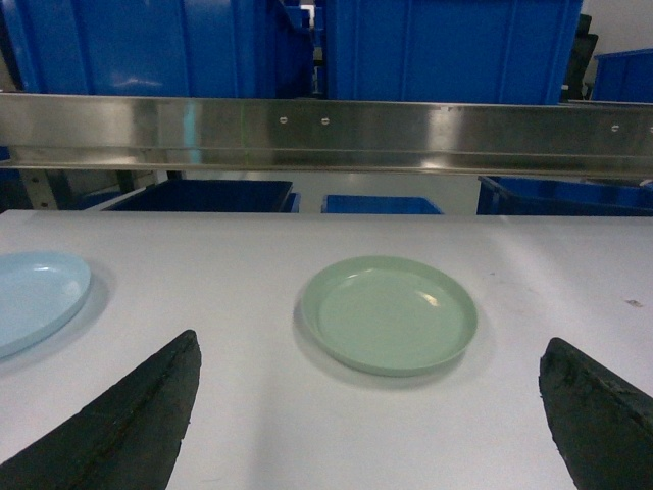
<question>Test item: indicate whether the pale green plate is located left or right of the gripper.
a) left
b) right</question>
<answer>b</answer>
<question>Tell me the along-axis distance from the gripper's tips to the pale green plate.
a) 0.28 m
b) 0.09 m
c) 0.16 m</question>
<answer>a</answer>
